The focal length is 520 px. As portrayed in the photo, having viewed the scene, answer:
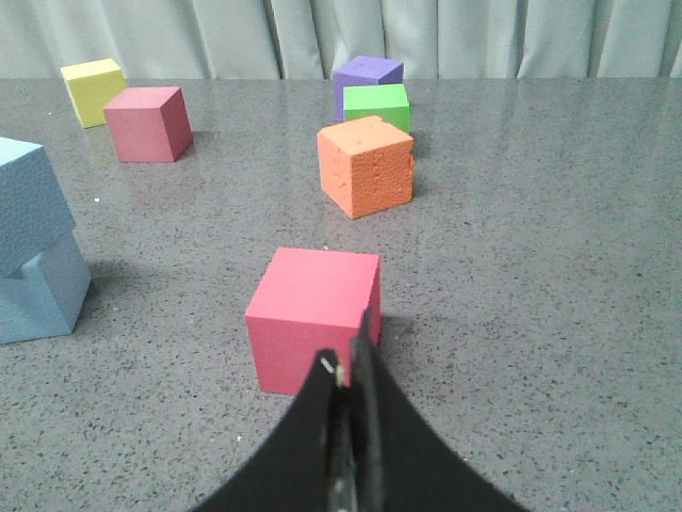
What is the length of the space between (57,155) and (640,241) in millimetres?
578

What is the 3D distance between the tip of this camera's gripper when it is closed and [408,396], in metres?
0.19

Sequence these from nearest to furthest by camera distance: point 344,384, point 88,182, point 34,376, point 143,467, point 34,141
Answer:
point 344,384 < point 143,467 < point 34,376 < point 88,182 < point 34,141

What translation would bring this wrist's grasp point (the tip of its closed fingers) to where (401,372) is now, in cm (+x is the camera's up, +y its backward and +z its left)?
(-4.4, -19.3, -3.4)

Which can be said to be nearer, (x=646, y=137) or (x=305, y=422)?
(x=305, y=422)

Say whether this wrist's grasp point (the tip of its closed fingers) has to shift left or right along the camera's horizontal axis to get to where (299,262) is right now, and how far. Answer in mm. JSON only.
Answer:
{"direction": "left", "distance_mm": 25}

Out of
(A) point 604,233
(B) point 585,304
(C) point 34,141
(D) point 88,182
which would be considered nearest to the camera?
(B) point 585,304

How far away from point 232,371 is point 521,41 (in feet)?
1.94

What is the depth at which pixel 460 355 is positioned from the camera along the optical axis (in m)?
0.32

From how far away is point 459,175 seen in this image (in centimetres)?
49.8

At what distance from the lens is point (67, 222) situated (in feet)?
1.13

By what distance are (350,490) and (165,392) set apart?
232 millimetres

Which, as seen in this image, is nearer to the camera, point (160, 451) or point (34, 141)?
point (160, 451)

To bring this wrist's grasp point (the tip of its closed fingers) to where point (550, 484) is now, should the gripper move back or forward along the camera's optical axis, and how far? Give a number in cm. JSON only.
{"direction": "forward", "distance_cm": 13.3}

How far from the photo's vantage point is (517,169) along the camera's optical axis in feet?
1.65

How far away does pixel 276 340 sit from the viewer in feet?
0.90

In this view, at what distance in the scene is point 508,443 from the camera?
26.9 cm

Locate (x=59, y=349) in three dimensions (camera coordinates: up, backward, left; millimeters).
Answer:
(-68, -342, 180)

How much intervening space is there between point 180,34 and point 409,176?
0.48 meters

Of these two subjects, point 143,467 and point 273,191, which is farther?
point 273,191

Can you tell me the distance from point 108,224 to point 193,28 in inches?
15.71

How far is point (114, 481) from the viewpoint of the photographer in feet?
0.87

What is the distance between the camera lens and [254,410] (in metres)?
0.29

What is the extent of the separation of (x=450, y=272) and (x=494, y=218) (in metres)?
0.08

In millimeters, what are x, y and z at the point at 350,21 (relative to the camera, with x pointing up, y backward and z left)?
(293, -698, -16)

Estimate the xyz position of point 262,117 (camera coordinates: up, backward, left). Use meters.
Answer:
(0.153, -0.641, 0.091)

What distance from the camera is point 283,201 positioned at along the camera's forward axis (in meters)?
0.48
